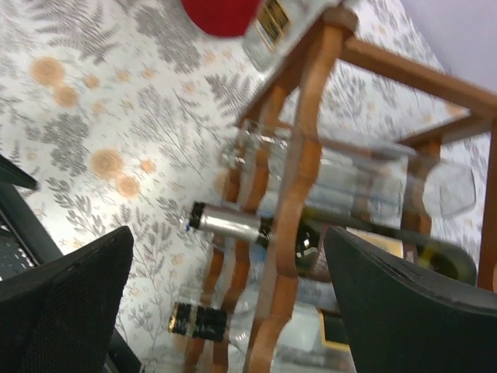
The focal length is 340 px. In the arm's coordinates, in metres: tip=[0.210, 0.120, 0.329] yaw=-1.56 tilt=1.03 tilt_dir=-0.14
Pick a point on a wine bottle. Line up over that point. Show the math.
Wine bottle: pixel (433, 254)
Where the gripper would land: (176, 234)
Offset right in the picture ≈ 0.259 m
Offset up in the picture ≈ -0.023 m
Picture right, in the arm's axes = (cos(yaw), sin(yaw)) = (cos(-1.56), sin(-1.56)) = (0.011, -1.000)
Picture up, in the arm's axes = (-sin(yaw), cos(yaw)) = (1.000, 0.011)
Move = offset right * picture right + offset up * picture up = 0.259 * (0.011, -1.000) + (-0.023) * (1.000, 0.011) = (-0.020, -0.259) m
Target = tip + move = (0.210, 0.120) + (-0.020, -0.259) = (0.190, -0.139) m
Length of the move = sqrt((-0.020)^2 + (-0.259)^2) = 0.260 m
Already lined up (within 0.02 m)? 0.260 >= 0.02, so no
